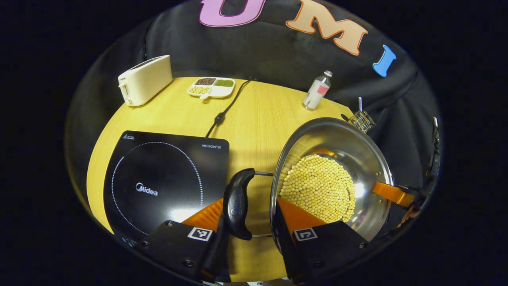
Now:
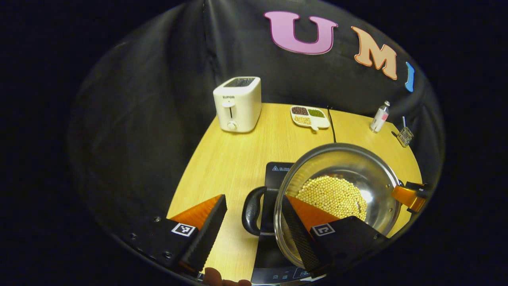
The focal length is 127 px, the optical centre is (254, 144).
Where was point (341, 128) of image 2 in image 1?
[251, 99]
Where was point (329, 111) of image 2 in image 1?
[249, 82]
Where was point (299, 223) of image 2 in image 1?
on the gripper
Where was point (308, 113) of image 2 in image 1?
[213, 83]
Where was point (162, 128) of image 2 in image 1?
[92, 110]
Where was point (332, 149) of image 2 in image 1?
moved
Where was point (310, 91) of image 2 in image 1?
[229, 61]
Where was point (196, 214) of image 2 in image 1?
on the gripper
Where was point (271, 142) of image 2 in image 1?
[152, 114]
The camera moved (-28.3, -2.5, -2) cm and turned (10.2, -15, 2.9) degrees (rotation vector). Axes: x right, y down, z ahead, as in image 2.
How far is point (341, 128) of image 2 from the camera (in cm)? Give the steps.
Match in image 1: (251, 99)
Lens distortion: too large to triangulate
Depth by eye ≈ 45.3 cm
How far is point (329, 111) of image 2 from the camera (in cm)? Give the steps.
Match in image 1: (249, 82)
Lens distortion: too large to triangulate
Depth by eye ≈ 56.9 cm
